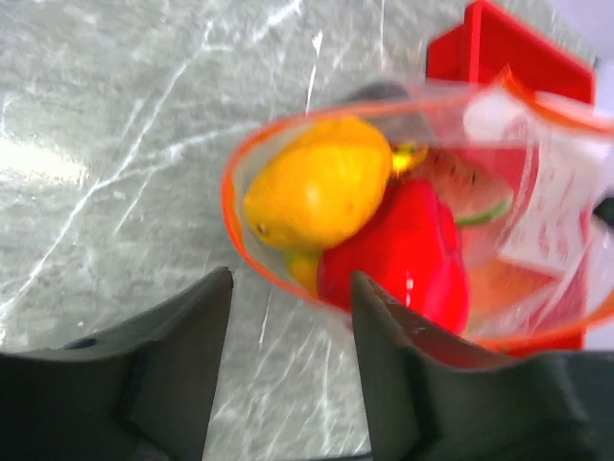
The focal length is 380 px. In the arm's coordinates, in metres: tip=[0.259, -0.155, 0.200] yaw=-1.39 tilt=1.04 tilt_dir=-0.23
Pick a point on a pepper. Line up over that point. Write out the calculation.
Pepper: at (406, 249)
Where the gripper would land: (169, 259)
Error right in the image ≈ 0.057 m
Error up in the image ≈ 0.012 m
Image right, in the arm's axes = (cos(yaw), sin(yaw)) = (cos(-1.39), sin(-1.39)) = (0.180, -0.984)
Image up, in the arm's axes = (-sin(yaw), cos(yaw)) = (0.984, 0.180)
Move = error right × image right + error up × image up = 0.057 × (0.180, -0.984) + 0.012 × (0.984, 0.180) = (0.022, -0.054) m
New position = tip + move = (0.259, -0.155) + (0.022, -0.054) = (0.281, -0.209) m
Length of the move = √(0.022² + (-0.054)²) = 0.058 m
Lined up already (within 0.02 m)? 0.058 ≥ 0.02, so no
